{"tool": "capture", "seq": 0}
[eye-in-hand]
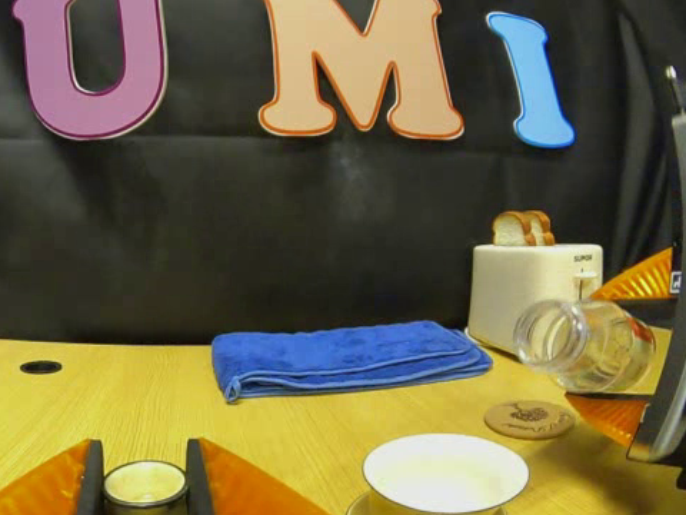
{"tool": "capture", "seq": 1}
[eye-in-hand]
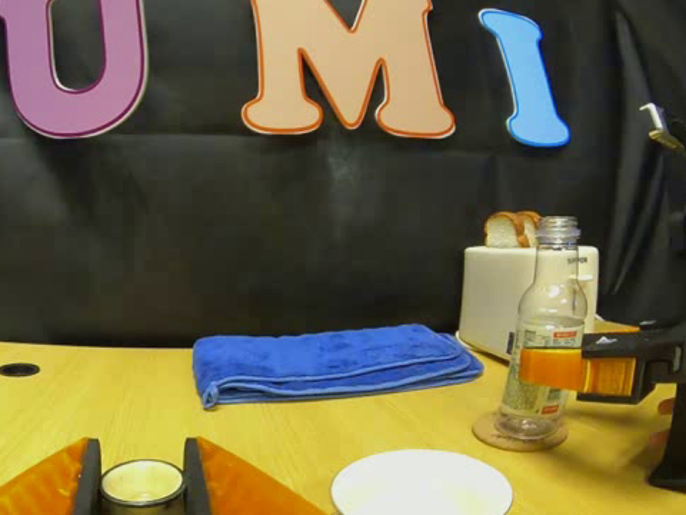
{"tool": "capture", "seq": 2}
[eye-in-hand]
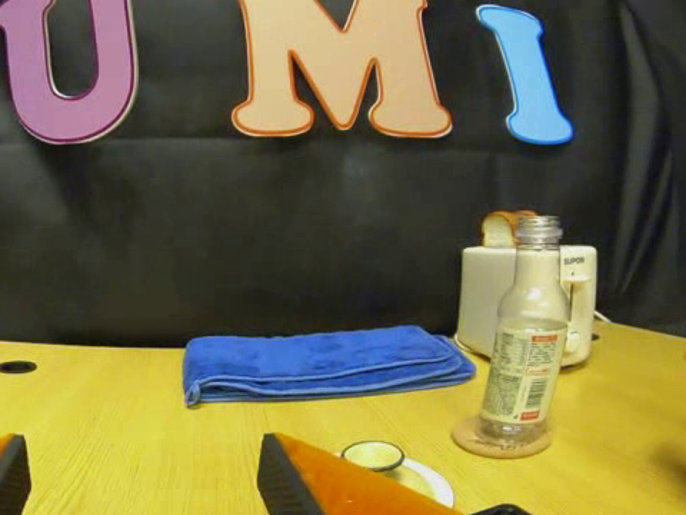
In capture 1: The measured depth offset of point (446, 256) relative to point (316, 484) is 441 mm.
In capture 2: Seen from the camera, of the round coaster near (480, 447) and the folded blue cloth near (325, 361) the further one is the folded blue cloth.
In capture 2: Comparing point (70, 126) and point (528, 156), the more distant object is point (528, 156).
